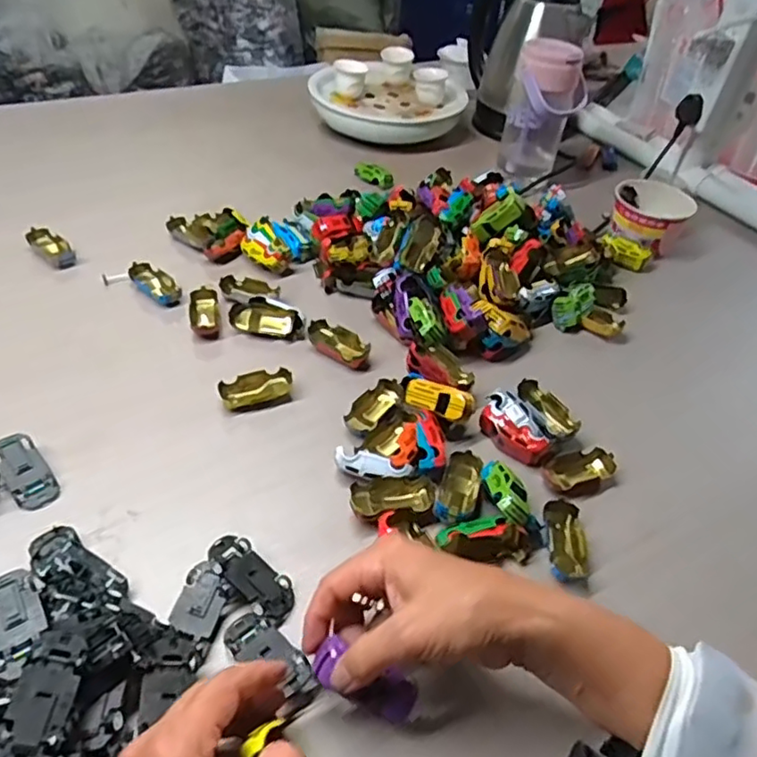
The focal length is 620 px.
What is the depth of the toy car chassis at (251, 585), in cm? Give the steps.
Edge pixels: (214, 541), (291, 612)
Real span ≈ 7.0 cm
Apparent span = √((291 − 214)² + (612 − 541)²) = 105 px
Distance from the camera = focal length × real span ÷ apparent span = 620 × 7.0 ÷ 105 = 41.3 cm
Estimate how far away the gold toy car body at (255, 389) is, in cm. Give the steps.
Edge pixels: (220, 399), (292, 381)
Real span ≈ 6.7 cm
Apparent span = √((292 − 220)² + (399 − 381)²) = 74 px
Distance from the camera = focal length × real span ÷ apparent span = 620 × 6.7 ÷ 74 = 56.1 cm
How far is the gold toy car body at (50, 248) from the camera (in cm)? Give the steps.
Edge pixels: (30, 228), (74, 265)
Real span ≈ 6.3 cm
Apparent span = √((74 − 30)² + (265 − 228)²) = 57 px
Distance from the camera = focal length × real span ÷ apparent span = 620 × 6.3 ÷ 57 = 68.5 cm
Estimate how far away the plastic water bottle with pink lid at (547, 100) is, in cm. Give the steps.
Edge pixels: (558, 39), (527, 181)
Real span ≈ 19.5 cm
Apparent span = √((558 − 527)² + (181 − 39)²) = 145 px
Distance from the camera = focal length × real span ÷ apparent span = 620 × 19.5 ÷ 145 = 83.4 cm
